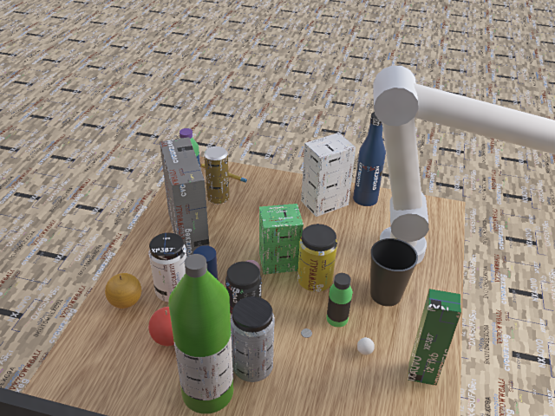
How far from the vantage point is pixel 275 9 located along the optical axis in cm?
418.9

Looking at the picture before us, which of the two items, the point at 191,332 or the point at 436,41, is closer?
the point at 191,332

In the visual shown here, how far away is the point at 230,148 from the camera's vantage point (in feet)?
9.29

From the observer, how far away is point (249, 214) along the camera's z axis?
1362 millimetres

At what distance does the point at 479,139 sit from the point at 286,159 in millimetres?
990

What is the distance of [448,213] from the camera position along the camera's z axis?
1.38m

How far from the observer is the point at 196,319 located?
821 millimetres

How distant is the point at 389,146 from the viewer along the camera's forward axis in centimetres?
108.6

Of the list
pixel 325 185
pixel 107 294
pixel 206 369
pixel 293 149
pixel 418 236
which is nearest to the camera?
pixel 206 369

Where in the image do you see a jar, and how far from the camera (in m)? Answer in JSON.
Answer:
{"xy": [252, 339], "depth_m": 0.938}

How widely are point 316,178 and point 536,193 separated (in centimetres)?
168.9

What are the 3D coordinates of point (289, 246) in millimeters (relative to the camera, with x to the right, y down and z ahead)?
(23, 77, 1176)

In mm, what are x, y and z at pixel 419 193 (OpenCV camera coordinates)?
(278, -28, 1155)

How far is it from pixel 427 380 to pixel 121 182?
6.230 ft

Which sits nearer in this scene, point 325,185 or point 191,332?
point 191,332

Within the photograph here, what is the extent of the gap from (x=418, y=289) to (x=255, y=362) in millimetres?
398

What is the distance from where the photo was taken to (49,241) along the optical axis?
2313 mm

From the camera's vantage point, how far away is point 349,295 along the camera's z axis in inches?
42.07
